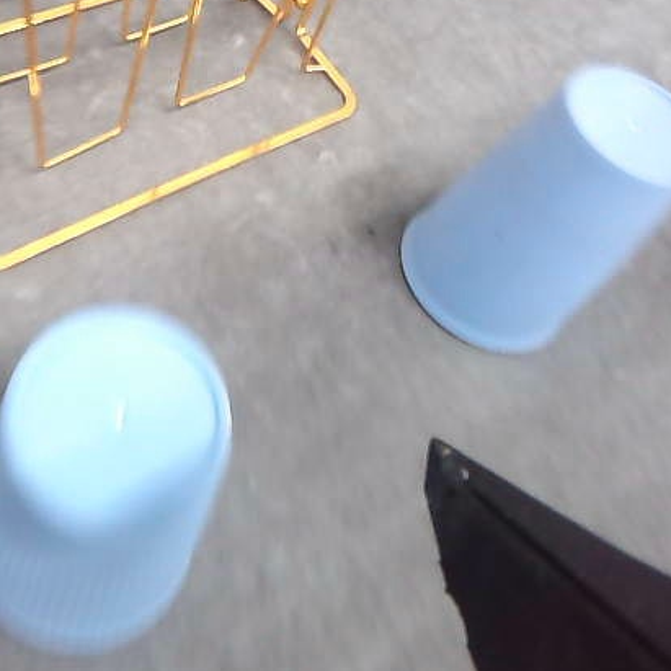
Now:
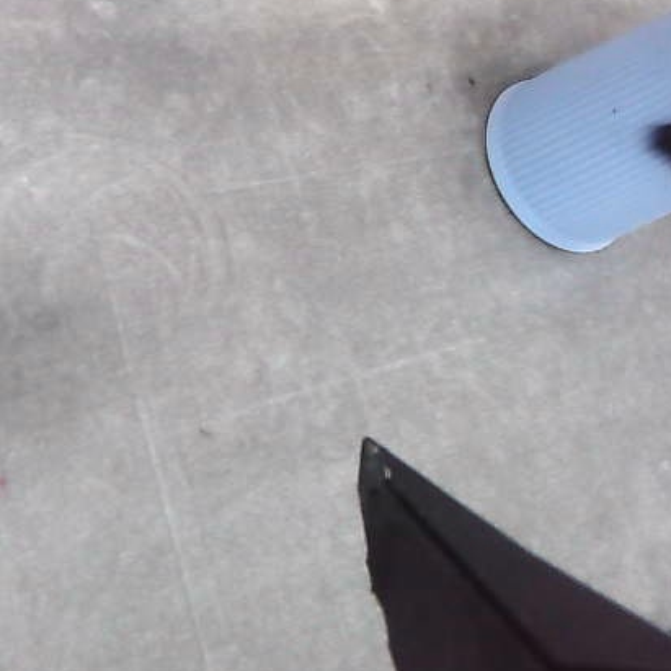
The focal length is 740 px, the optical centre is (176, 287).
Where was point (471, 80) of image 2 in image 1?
[369, 231]
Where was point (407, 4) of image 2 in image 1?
[290, 187]
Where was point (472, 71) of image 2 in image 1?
[368, 221]
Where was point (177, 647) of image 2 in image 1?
out of view
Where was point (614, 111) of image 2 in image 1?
[491, 230]
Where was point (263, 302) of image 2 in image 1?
[244, 505]
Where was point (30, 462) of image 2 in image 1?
out of view
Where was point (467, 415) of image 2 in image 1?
hidden
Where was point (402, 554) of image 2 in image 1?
on the gripper
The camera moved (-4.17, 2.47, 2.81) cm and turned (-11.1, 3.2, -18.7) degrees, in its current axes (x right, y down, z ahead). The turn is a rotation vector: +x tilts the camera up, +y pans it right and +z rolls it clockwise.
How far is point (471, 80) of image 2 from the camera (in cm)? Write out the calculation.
Match in image 1: (369, 231)
Lens distortion: small
Corrected for the turn = (369, 231) rotated by (11.1, -3.2, 18.7) degrees = (362, 147)
Parallax in x = 362 - 471 = -109 px
Pixels from centre = 362 - 176 = 186 px
Depth = (focal length * move right - pixels from centre * move ahead) / parallax = (740 * (-4.17) - 186 * 2.81) / (-109) = (-3085.8 - 522.66) / (-109) = -3608.46 / (-109) = 33.1 cm
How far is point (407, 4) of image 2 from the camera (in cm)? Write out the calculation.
Match in image 1: (290, 187)
Lens distortion: small
Corrected for the turn = (290, 187) rotated by (11.1, -3.2, 18.7) degrees = (303, 77)
Parallax in x = 303 - 407 = -104 px
Pixels from centre = 303 - 176 = 127 px
Depth = (focal length * move right - pixels from centre * move ahead) / parallax = (740 * (-4.17) - 127 * 2.81) / (-104) = (-3085.8 - 356.87) / (-104) = -3442.67 / (-104) = 33.1 cm
